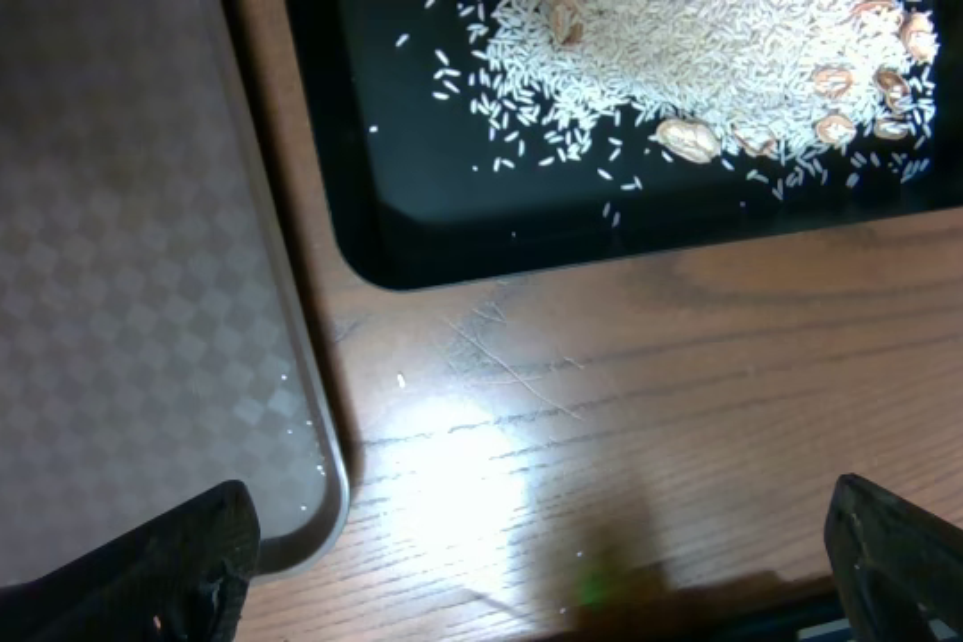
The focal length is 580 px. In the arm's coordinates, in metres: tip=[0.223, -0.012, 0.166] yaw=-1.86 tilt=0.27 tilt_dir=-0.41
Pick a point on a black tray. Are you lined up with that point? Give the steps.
Black tray: pixel (441, 223)
Where the gripper would land: (520, 330)
Gap right in the picture ≈ -0.035 m
Gap up in the picture ≈ 0.049 m
Picture right, in the arm's axes = (cos(yaw), sin(yaw)) = (cos(-1.86), sin(-1.86)) = (-0.285, -0.958)
Picture up, in the arm's axes = (-sin(yaw), cos(yaw)) = (0.958, -0.285)
Move = gap right · picture right + gap up · picture up = -0.035 · (-0.285, -0.958) + 0.049 · (0.958, -0.285) = (0.057, 0.020) m
Goal = tip + move = (0.223, -0.012) + (0.057, 0.020) = (0.280, 0.008) m
Distance to move = √(0.057² + 0.020²) = 0.060 m
Lined up (within 0.02 m)? 0.060 ≥ 0.02, so no
